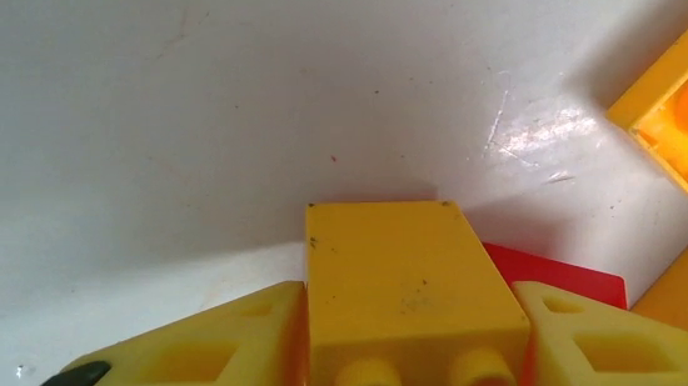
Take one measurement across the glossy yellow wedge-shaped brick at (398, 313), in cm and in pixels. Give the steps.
True size ≈ 3.1 cm
Edge pixels: (309, 313), (526, 313)
Size in pixels = 526 - 309 = 217 px
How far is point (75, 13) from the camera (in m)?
0.09
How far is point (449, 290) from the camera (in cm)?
7.5
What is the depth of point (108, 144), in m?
0.09
